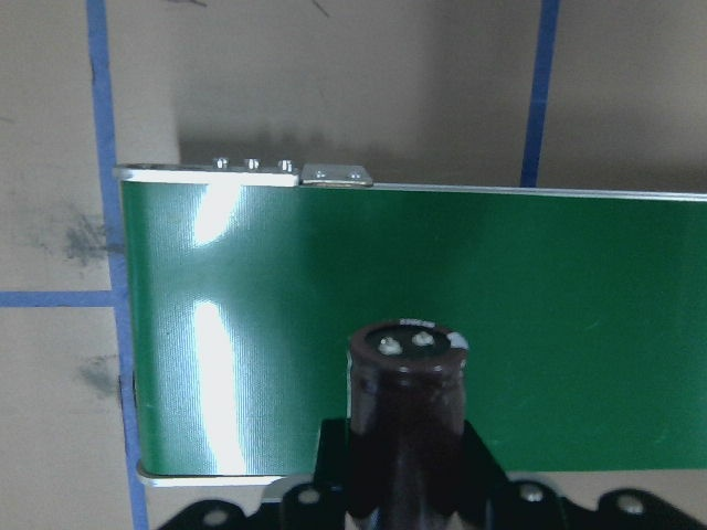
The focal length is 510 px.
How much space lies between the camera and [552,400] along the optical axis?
0.884 ft

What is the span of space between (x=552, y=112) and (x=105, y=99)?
0.838ft

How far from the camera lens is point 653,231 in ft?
0.826

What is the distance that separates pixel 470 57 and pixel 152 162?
0.191 meters

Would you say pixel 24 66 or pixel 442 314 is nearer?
pixel 442 314

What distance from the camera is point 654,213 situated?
9.81 inches

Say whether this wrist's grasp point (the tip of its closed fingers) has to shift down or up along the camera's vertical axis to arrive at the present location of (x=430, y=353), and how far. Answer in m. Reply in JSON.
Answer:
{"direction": "up", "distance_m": 0.035}

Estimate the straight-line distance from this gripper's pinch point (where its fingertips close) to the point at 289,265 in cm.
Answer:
11.0

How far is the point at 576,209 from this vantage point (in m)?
0.246

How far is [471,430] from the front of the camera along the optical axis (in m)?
0.148

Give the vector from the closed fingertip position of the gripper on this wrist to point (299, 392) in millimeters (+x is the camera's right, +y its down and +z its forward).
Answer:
(-41, 6, 98)

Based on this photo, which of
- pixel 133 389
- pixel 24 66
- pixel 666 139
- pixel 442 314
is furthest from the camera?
pixel 133 389

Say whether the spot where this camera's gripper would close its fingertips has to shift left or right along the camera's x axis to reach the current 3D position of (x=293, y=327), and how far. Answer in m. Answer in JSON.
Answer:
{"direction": "left", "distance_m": 0.044}

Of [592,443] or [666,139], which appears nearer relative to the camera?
[592,443]

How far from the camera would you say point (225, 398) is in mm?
255

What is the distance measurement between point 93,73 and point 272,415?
20.9 cm

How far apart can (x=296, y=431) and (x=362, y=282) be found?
0.281 feet

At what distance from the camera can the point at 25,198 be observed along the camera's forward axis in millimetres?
294

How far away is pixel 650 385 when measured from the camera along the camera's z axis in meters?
0.272

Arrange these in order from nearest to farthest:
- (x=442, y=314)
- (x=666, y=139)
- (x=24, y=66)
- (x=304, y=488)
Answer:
(x=304, y=488) → (x=442, y=314) → (x=24, y=66) → (x=666, y=139)

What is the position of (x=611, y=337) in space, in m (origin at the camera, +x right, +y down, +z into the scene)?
(0.131, 0.038, 0.264)

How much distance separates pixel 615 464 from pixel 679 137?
0.197 meters

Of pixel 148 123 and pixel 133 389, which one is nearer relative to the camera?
pixel 148 123

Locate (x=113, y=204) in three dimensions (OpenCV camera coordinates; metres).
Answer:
(-0.143, -0.035, 0.299)

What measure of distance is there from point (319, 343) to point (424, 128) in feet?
0.458

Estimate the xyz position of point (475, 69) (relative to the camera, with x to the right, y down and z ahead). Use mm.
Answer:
(67, -111, 291)

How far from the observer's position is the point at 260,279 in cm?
24.3
